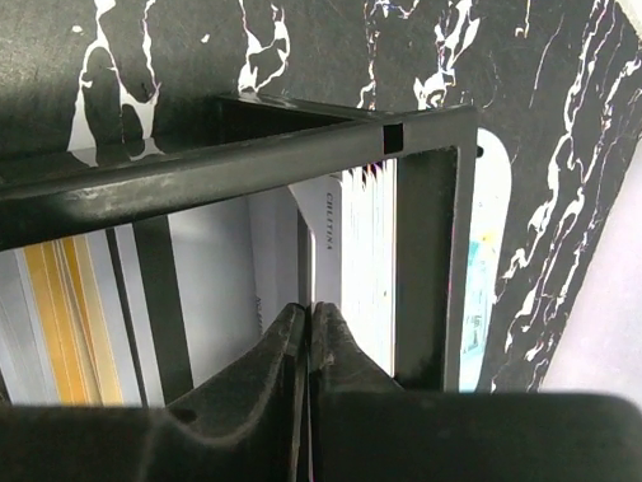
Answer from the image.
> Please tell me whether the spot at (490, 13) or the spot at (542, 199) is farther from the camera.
spot at (542, 199)
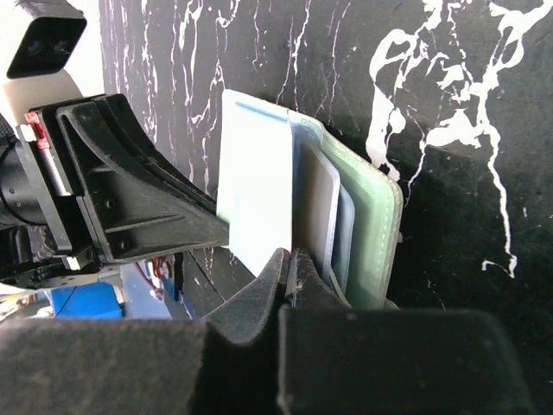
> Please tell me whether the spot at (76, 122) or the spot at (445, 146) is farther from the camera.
spot at (76, 122)
